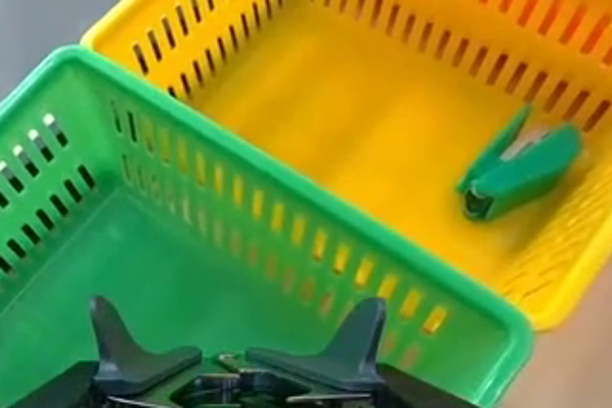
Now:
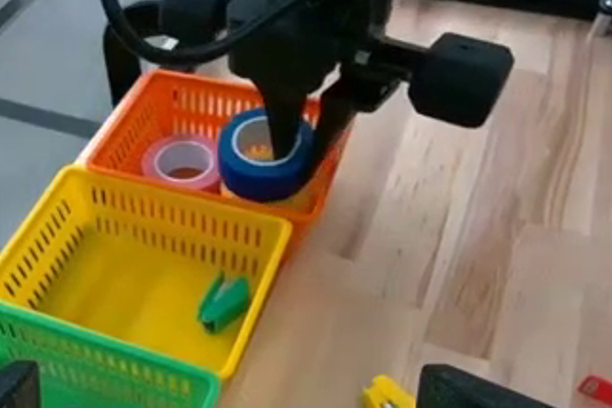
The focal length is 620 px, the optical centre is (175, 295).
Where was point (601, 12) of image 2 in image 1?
out of view
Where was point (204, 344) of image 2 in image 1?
[467, 237]
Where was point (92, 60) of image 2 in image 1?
out of view
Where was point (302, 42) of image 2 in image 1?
moved
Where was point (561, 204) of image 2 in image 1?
out of view
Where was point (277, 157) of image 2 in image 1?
out of view
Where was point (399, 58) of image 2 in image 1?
moved
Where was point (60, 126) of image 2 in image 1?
out of view
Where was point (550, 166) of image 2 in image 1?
out of view
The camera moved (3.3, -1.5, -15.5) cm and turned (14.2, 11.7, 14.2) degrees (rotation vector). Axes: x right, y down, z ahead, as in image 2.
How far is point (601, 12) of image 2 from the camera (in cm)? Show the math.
In image 1: out of view, so can't triangulate
Estimated depth ≈ 51.6 cm
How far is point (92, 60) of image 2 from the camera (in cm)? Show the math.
In image 1: out of view, so can't triangulate
Estimated depth ≈ 201.4 cm
